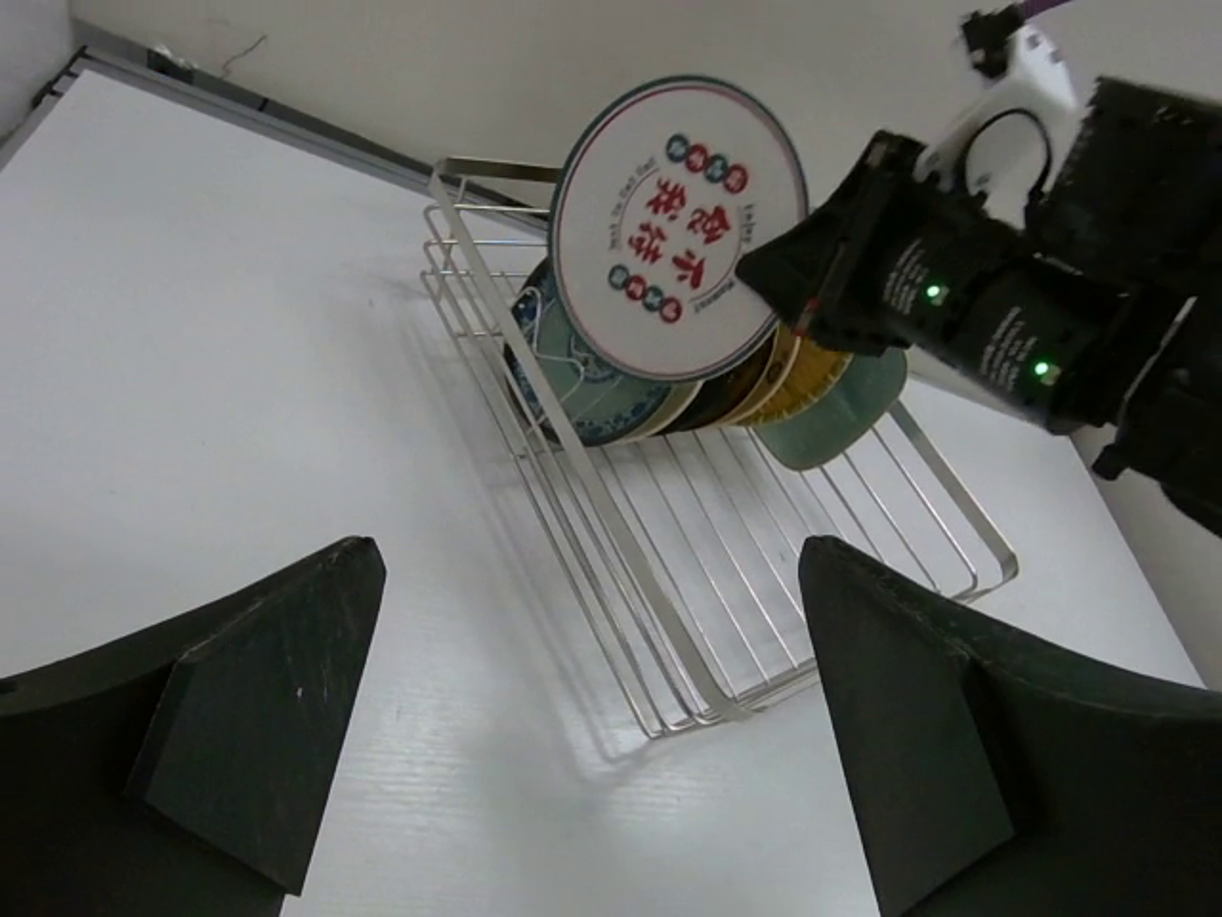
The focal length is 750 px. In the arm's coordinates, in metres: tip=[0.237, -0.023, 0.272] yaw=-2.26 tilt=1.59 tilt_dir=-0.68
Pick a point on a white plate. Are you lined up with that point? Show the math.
White plate: at (680, 180)
Going straight down, the gripper lands at: (344, 851)
Error right in the image: about 0.083 m
Error up in the image: about 0.327 m
Image right, in the arm's axes = (cos(yaw), sin(yaw)) = (cos(-2.26), sin(-2.26)) = (-0.636, -0.772)
Image up, in the arm's axes = (-sin(yaw), cos(yaw)) = (0.772, -0.636)
Move = error right * image right + error up * image up = 0.083 * (-0.636, -0.772) + 0.327 * (0.772, -0.636) = (0.200, -0.272) m
Target = tip + move = (0.237, -0.023) + (0.200, -0.272) = (0.437, -0.295) m
Distance to move = sqrt(0.200^2 + (-0.272)^2) = 0.338 m
Lined up (within 0.02 m)? 0.338 >= 0.02, so no
